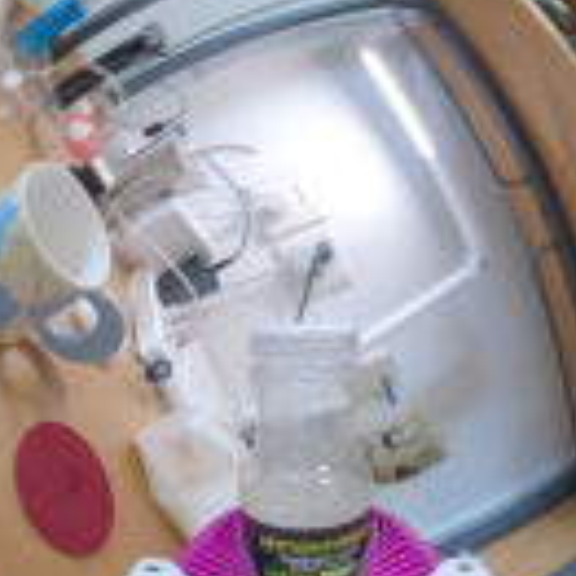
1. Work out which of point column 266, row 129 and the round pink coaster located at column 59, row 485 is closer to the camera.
The round pink coaster located at column 59, row 485.
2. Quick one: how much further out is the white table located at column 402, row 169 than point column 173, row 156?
137 mm.
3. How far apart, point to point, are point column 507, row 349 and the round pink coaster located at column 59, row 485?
565 mm.
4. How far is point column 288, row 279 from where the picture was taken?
524 mm.
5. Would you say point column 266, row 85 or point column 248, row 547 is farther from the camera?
Point column 266, row 85.
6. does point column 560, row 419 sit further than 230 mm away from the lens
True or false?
True.
